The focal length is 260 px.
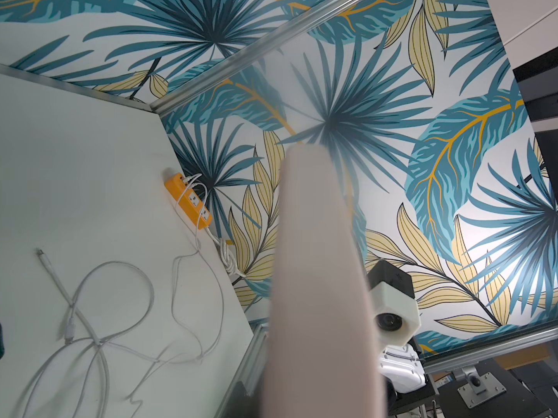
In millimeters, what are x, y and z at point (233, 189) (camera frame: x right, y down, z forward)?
(-142, -59, 848)

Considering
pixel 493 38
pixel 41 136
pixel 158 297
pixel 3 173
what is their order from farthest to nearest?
pixel 493 38, pixel 158 297, pixel 41 136, pixel 3 173

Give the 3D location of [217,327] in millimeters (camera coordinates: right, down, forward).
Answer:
(-157, 290, 708)

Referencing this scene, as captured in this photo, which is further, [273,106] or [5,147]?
[273,106]

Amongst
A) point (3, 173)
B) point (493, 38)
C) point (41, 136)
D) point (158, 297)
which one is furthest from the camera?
point (493, 38)

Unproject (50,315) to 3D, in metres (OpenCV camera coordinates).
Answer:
(-0.315, 0.139, 0.393)

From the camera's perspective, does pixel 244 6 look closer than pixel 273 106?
Yes

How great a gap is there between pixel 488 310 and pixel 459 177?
0.387m

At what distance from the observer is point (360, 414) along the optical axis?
63mm

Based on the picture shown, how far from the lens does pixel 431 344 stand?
2.595 feet

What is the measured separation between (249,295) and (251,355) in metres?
0.169

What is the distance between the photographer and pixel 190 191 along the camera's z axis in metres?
0.760

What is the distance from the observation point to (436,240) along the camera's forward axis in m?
0.727

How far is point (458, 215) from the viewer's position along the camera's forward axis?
701mm

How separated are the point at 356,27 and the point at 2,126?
76.8 centimetres

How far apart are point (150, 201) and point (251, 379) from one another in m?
0.651

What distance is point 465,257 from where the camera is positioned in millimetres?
718

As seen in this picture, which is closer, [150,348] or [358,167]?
[150,348]

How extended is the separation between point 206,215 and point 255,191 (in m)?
0.161

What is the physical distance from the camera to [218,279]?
0.784 meters

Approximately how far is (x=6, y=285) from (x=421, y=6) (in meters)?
0.976

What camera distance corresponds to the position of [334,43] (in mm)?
710

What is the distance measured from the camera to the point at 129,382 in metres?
0.457
